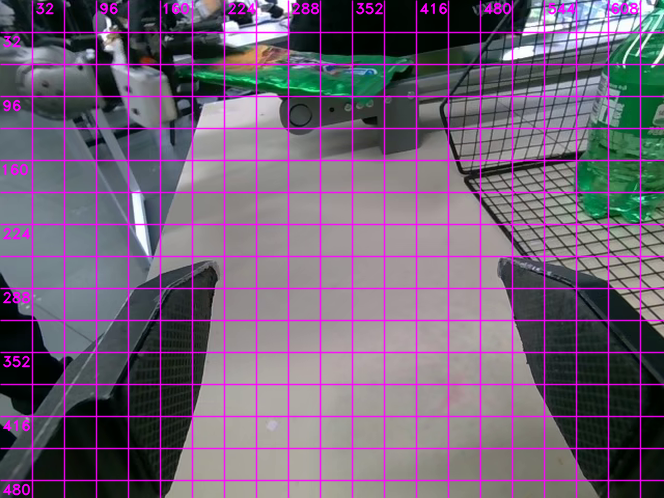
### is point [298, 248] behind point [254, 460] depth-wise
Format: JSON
{"result": true}

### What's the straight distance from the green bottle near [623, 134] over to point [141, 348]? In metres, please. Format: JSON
{"result_m": 0.310}

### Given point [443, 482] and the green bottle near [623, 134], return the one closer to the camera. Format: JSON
{"result": "point [443, 482]"}

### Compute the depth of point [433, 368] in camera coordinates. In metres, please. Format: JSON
{"result_m": 0.217}

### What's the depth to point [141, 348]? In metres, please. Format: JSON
{"result_m": 0.063}

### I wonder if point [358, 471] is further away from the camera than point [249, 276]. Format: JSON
{"result": false}

